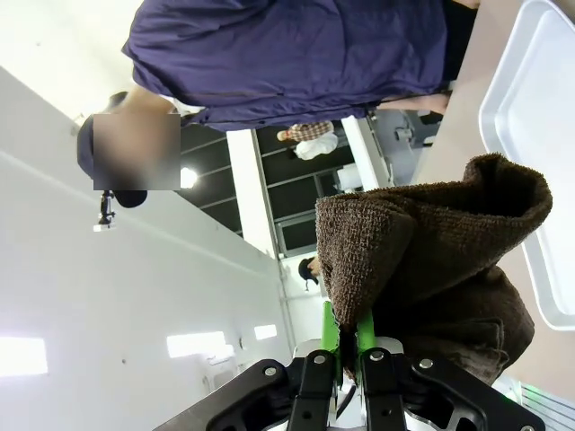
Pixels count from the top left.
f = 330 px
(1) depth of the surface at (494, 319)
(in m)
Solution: Approximately 0.118 m
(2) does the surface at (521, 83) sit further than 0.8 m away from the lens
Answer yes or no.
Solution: No
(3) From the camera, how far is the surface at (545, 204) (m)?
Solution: Approximately 0.093 m
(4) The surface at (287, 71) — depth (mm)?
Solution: Approximately 561 mm
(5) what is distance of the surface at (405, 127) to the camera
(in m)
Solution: Approximately 2.212 m
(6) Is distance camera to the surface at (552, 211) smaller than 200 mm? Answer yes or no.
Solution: No
